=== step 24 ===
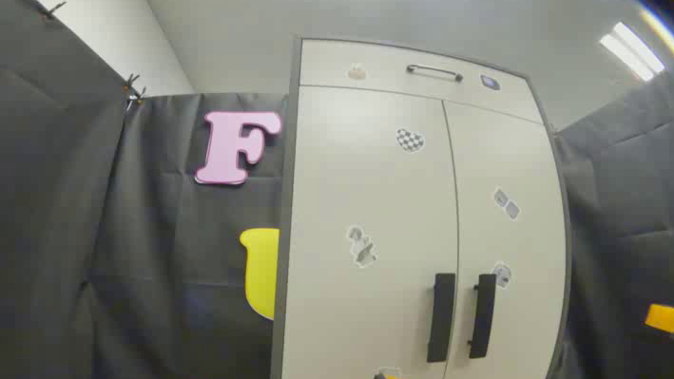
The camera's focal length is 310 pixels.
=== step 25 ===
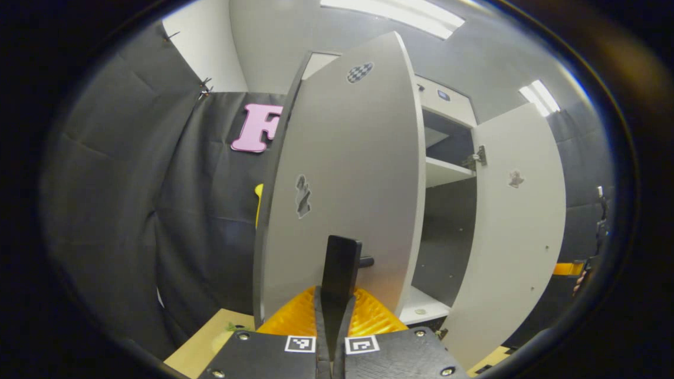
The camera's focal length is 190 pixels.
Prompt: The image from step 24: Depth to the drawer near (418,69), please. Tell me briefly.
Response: Estimated at 55.2 cm.

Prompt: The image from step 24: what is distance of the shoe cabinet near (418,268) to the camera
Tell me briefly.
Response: It's 43.1 cm away.

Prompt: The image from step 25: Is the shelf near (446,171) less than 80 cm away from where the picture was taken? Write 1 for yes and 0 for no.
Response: 1

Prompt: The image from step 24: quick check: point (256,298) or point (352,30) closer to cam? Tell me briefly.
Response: Should be point (256,298).

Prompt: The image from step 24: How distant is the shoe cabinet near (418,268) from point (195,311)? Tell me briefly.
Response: Just about 73.9 cm.

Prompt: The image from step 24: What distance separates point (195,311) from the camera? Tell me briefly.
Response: 80.4 cm, roughly.

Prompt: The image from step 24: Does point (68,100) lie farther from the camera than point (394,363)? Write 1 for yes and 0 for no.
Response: 1

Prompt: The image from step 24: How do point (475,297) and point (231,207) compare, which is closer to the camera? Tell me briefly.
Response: Point (475,297).

